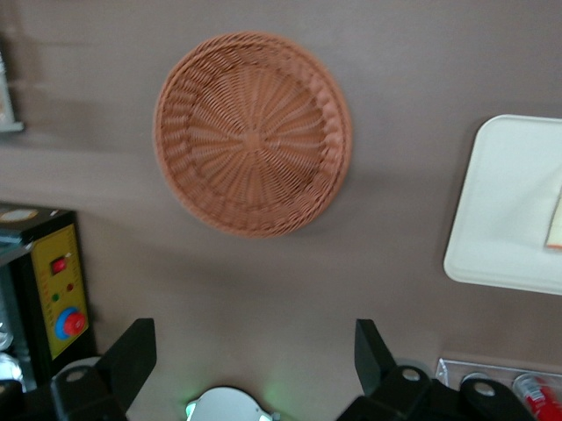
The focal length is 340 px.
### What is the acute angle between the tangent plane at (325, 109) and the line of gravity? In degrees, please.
37 degrees.

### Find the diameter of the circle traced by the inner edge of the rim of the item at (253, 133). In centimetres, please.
28 centimetres.

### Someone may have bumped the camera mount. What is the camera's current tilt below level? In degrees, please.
70 degrees.

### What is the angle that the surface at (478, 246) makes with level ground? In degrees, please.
0 degrees.

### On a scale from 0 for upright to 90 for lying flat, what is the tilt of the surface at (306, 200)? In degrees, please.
41 degrees.

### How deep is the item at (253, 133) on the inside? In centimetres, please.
5 centimetres.

